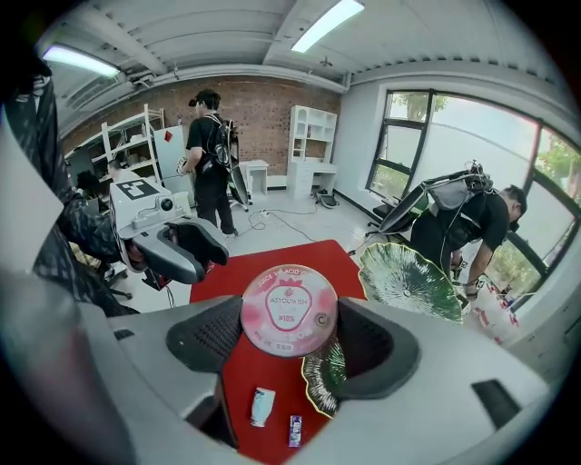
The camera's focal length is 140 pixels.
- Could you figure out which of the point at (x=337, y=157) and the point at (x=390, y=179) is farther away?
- the point at (x=337, y=157)
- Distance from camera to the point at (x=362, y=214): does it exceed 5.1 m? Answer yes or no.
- no
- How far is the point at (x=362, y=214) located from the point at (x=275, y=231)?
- 1.92 m
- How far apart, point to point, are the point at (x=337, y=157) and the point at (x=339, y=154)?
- 0.11 m
